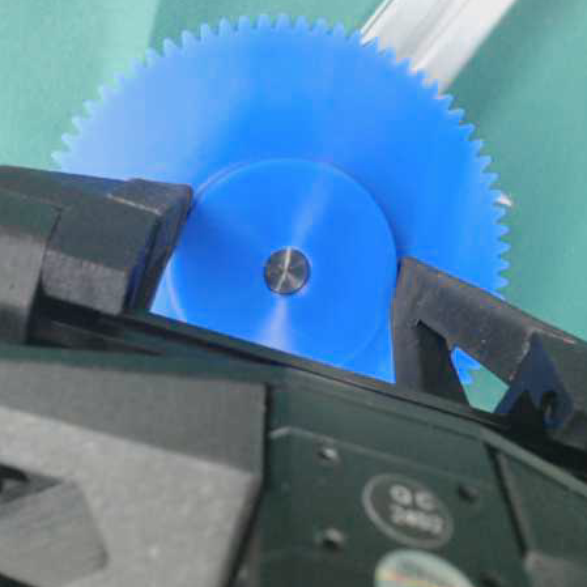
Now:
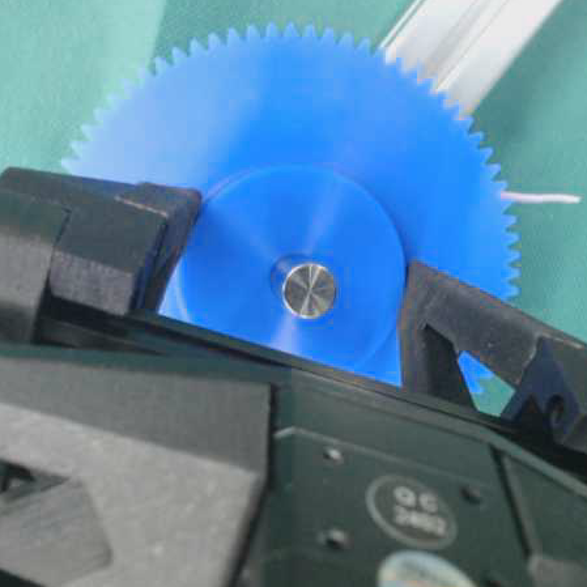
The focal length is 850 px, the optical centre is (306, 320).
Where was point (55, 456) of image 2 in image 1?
moved
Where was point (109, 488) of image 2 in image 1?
moved
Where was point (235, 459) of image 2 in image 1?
moved
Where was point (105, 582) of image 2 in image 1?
moved
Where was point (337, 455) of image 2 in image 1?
moved
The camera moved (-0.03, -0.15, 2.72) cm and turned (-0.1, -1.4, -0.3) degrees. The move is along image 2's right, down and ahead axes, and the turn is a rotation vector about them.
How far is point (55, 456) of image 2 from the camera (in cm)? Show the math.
Same point in image 1: it moved, so can't triangulate
Depth by eye: about 9.1 cm
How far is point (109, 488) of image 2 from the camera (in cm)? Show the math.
Same point in image 1: it moved, so can't triangulate
Depth by eye: about 9.0 cm
